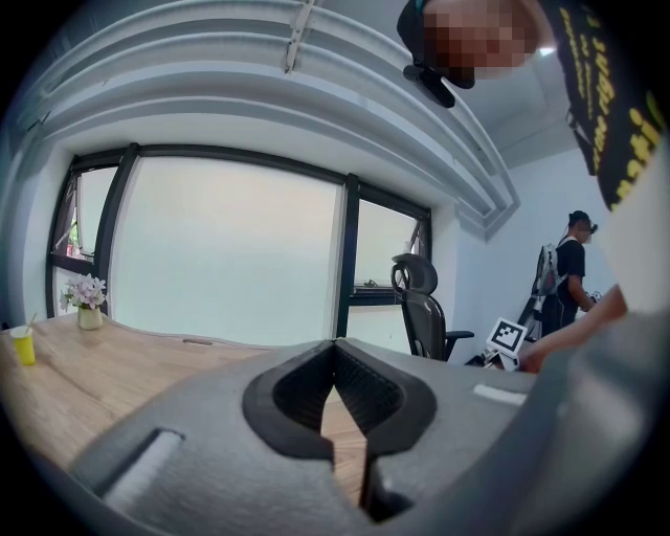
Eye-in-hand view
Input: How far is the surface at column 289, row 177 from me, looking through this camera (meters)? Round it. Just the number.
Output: 1.00
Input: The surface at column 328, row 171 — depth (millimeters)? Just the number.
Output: 1042
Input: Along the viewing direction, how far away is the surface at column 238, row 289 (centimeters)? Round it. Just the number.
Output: 86
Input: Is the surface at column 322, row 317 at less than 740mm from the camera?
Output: No
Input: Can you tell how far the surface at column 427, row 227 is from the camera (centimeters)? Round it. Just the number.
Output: 143
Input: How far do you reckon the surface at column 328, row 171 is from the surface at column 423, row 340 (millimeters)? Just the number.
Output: 1161
